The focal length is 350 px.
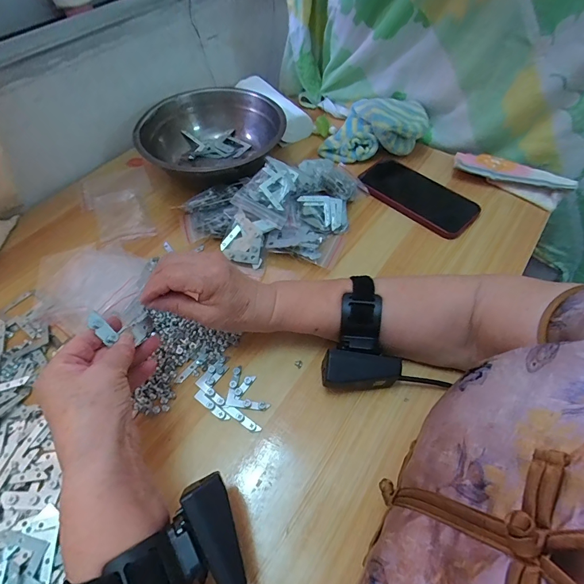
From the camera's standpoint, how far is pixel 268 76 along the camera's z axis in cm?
73.9

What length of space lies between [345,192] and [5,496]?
469 mm

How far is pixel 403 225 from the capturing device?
476mm

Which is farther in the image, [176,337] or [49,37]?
[49,37]

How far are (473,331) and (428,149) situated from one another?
37.1 centimetres

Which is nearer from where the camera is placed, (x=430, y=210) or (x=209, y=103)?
(x=430, y=210)

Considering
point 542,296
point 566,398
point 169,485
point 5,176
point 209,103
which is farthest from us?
point 209,103

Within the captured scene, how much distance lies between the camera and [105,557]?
0.198 m

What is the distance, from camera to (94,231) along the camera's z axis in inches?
18.31

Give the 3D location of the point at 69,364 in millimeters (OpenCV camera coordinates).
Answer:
(-165, 53, 261)

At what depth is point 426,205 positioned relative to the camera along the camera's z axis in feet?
1.672

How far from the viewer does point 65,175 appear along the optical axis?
55.2 cm

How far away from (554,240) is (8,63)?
0.820 metres

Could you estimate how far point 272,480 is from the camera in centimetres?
30.2

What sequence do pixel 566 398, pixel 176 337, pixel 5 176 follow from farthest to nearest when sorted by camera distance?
pixel 5 176
pixel 176 337
pixel 566 398

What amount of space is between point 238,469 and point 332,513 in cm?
8.6

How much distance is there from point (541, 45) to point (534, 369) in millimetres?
469

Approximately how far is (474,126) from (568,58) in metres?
0.123

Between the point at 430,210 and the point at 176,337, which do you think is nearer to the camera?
the point at 176,337

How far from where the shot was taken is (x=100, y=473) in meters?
0.214

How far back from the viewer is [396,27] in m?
0.493

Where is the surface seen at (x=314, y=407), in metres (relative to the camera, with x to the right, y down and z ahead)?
(0.021, 0.109, 0.334)

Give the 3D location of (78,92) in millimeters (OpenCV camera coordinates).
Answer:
(-313, -293, 516)
